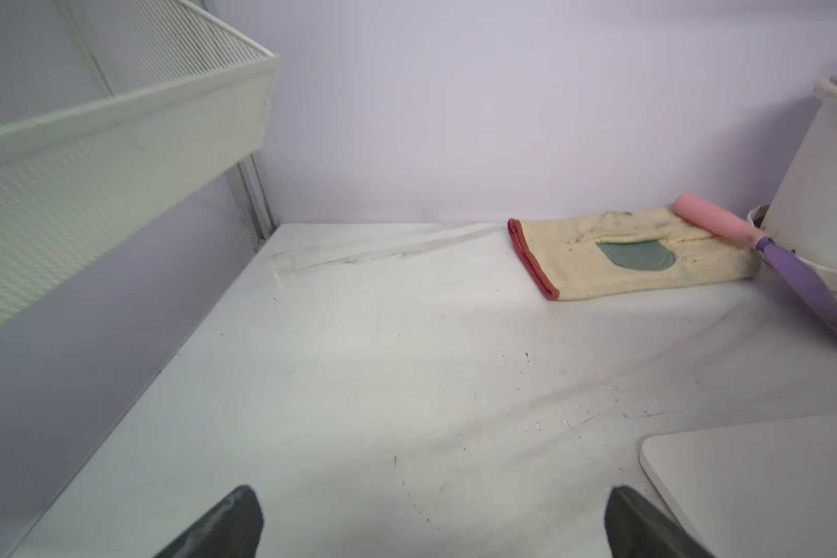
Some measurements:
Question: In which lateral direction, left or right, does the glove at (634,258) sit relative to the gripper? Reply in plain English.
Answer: Relative to my fingers, the glove at (634,258) is on my right.

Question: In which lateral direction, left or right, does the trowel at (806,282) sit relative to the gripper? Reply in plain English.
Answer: Relative to my fingers, the trowel at (806,282) is on my right.

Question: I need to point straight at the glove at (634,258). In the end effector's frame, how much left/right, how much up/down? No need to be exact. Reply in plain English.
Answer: To line the gripper up with the glove at (634,258) in its own frame, it should move 0.21 meters right and 0.03 meters down.

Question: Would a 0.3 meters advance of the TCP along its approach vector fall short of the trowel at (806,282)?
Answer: no

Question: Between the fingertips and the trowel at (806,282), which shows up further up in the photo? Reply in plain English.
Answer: The trowel at (806,282) is further up in the photo.

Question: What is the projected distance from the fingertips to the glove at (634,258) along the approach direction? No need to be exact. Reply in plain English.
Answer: For the fingertips to be even with the glove at (634,258), the arm must advance 0.29 meters.

